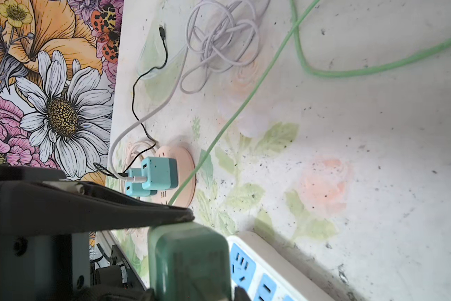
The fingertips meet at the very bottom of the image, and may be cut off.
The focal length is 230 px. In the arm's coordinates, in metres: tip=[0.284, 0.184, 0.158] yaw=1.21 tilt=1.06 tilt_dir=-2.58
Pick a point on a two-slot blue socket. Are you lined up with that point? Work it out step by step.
Two-slot blue socket: at (263, 295)
Spot straight below the gripper: (355, 247)
Gap right in the image ≈ -0.066 m
Gap up in the image ≈ -0.049 m
Image right, in the arm's axes = (cos(yaw), sin(yaw)) = (cos(1.21), sin(1.21)) = (0.353, 0.936)
Image up, in the arm's axes = (-sin(yaw), cos(yaw)) = (-0.936, 0.353)
Move = gap right * image right + gap up * image up = -0.066 * (0.353, 0.936) + (-0.049) * (-0.936, 0.353) = (0.023, -0.079) m
Goal = tip + move = (0.284, 0.184) + (0.023, -0.079) = (0.307, 0.105) m
Length of the move = sqrt(0.023^2 + (-0.079)^2) = 0.082 m
Lined up (within 0.02 m)? 0.082 >= 0.02, so no
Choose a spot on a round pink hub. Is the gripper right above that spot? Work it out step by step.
Round pink hub: at (184, 161)
Spot straight below the gripper: (355, 247)
Gap right in the image ≈ -0.215 m
Gap up in the image ≈ 0.079 m
Image right, in the arm's axes = (cos(yaw), sin(yaw)) = (cos(1.21), sin(1.21)) = (0.353, 0.936)
Image up, in the arm's axes = (-sin(yaw), cos(yaw)) = (-0.936, 0.353)
Move = gap right * image right + gap up * image up = -0.215 * (0.353, 0.936) + 0.079 * (-0.936, 0.353) = (-0.150, -0.173) m
Goal = tip + move = (0.284, 0.184) + (-0.150, -0.173) = (0.134, 0.011) m
Length of the move = sqrt((-0.150)^2 + (-0.173)^2) = 0.229 m
Lined up (within 0.02 m)? 0.229 >= 0.02, so no
